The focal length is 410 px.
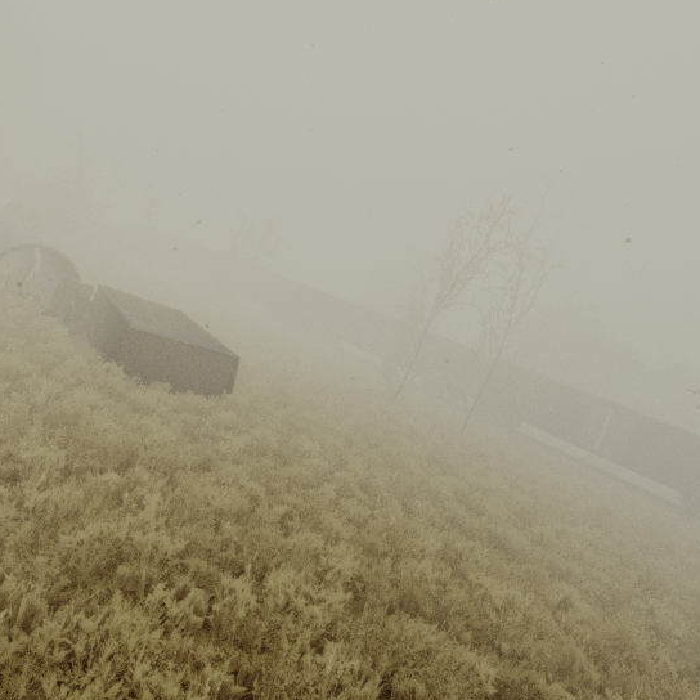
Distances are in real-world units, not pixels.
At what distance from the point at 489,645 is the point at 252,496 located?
4200 millimetres

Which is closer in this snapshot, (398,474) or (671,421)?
(398,474)

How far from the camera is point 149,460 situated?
685 cm

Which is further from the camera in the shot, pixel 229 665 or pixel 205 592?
pixel 205 592

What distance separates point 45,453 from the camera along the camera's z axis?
558 cm

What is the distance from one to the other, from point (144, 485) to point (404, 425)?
42.2 feet

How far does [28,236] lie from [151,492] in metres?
13.1

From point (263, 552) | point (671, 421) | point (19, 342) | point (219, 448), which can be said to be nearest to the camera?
point (263, 552)

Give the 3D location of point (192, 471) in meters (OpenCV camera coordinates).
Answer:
(-2.74, 2.12, 7.42)

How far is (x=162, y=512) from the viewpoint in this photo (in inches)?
226

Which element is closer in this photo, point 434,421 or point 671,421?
point 434,421

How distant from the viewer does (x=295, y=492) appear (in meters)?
7.85

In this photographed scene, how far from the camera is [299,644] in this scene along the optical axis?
4.19 m

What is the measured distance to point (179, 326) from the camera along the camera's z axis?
50.4ft

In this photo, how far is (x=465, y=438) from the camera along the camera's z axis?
2102cm

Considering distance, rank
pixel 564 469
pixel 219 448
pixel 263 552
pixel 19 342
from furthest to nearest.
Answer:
pixel 564 469 > pixel 19 342 > pixel 219 448 > pixel 263 552

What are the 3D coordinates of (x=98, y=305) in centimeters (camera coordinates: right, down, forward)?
(-797, -143, 1333)

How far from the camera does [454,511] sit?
947 centimetres
